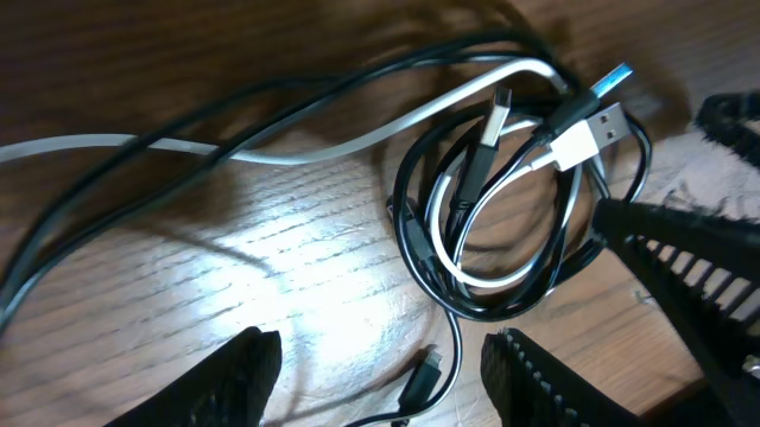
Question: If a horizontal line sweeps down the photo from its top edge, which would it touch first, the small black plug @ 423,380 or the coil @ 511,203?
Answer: the coil

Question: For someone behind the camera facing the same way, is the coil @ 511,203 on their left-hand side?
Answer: no

